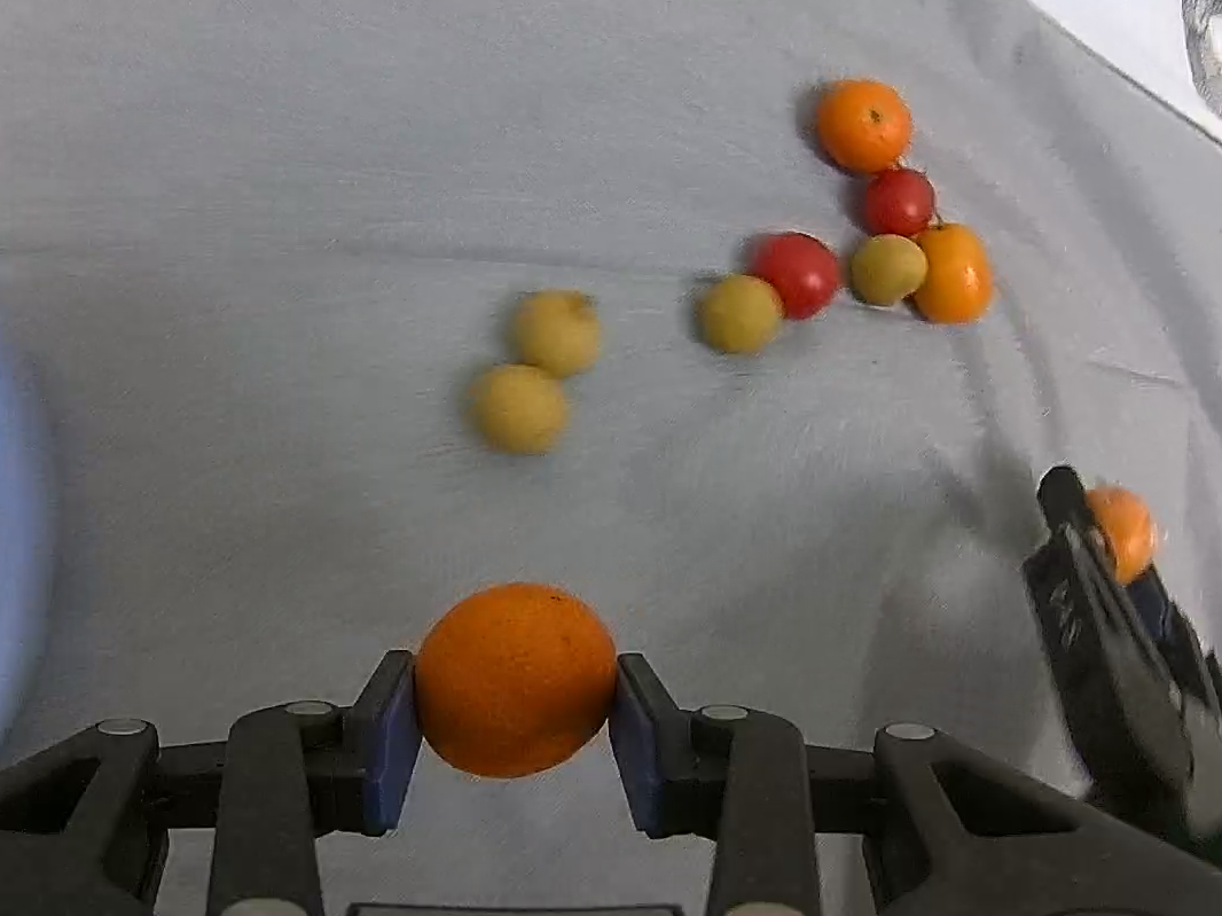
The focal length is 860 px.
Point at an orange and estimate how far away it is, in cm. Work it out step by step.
Location: (516, 671)
Edge pixels: (415, 680), (615, 680)
Apparent span = 615 − 415 = 200 px
Actual span ≈ 3.2 cm
Distance from the camera = focal length × actual span ÷ apparent span = 860 × 3.2 ÷ 200 = 13.8 cm
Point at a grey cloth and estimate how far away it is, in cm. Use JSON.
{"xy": [255, 132], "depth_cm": 26.5}
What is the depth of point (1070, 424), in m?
0.31
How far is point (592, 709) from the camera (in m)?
0.13
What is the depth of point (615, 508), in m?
0.27
